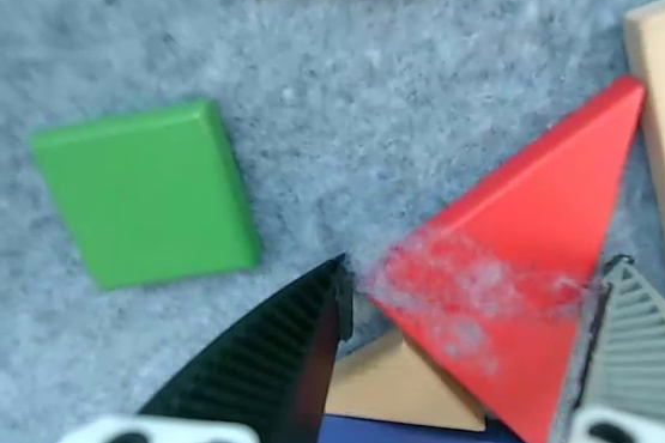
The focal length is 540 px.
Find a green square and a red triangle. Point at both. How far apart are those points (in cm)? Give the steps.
Green square: pixel (144, 194), depth ≈ 10.4 cm
Red triangle: pixel (527, 243), depth ≈ 10.8 cm
Difference across the image ≈ 7.5 cm
Depth difference = 10.8 - 10.4 = 0.4 cm
Straight-line distance = √(difference across the image² + depth difference²) = √(7.5² + 0.4²) = 7.5 cm
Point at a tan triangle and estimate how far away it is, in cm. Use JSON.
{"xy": [401, 388], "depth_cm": 12.5}
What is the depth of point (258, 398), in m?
0.086
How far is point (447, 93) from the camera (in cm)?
10.4
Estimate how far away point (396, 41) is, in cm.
10.0
